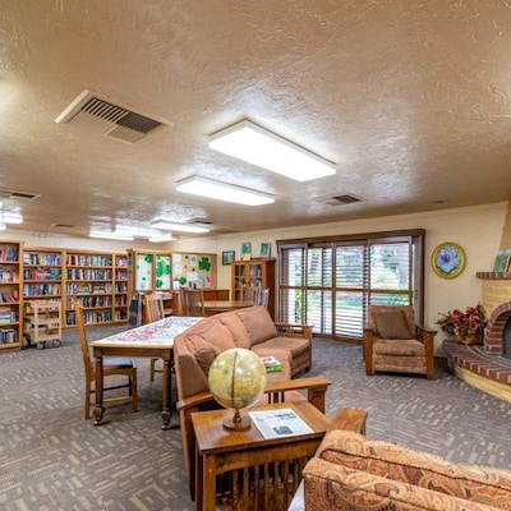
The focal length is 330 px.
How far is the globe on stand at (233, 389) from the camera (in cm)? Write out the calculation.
Endpoints: (236, 348), (236, 430)
Real size: about 38.3 cm
Size in pixels = 430 - 348 = 82 px
Depth = focal length * real size / size in pixels = 330 * 38.3 / 82 = 154.1 cm
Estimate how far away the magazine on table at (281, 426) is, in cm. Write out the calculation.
Endpoints: (248, 412), (313, 432)
Real size: about 34.1 cm
Size in pixels = sqrt((313 - 248)^2 + (432 - 412)^2) = 68 px
Depth = focal length * real size / size in pixels = 330 * 34.1 / 68 = 165.5 cm
